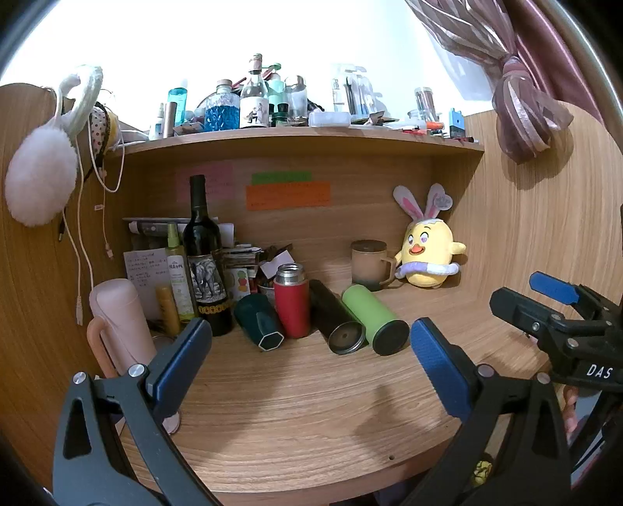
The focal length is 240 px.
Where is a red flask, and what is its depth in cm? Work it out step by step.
Position in the image: (291, 283)
Edge pixels: (275, 301), (309, 299)
Apparent size = √((309 − 275)² + (301 − 299)²) = 34 px
Real size ≈ 5.8 cm
Distance from the camera = focal length × real size / apparent size = 240 × 5.8 / 34 = 40.9 cm
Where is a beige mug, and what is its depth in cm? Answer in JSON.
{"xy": [368, 253], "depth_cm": 55.6}
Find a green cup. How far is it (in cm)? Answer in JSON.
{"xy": [386, 331], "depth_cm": 33.2}
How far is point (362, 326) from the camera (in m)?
0.363
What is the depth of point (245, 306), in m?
0.400
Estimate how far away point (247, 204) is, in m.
0.561
